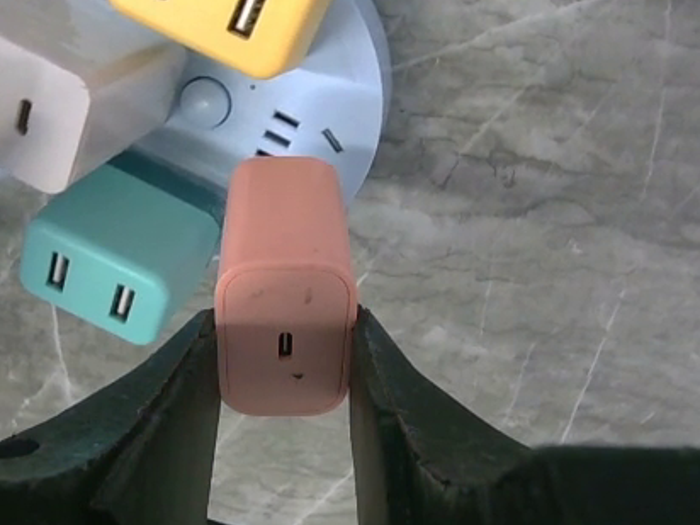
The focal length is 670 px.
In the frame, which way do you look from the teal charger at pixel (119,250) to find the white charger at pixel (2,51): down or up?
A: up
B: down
A
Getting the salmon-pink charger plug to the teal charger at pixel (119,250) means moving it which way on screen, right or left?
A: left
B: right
A
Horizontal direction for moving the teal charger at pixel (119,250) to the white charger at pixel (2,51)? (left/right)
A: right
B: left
B
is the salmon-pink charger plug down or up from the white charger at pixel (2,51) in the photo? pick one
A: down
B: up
A
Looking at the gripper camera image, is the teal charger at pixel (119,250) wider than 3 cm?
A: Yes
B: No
A
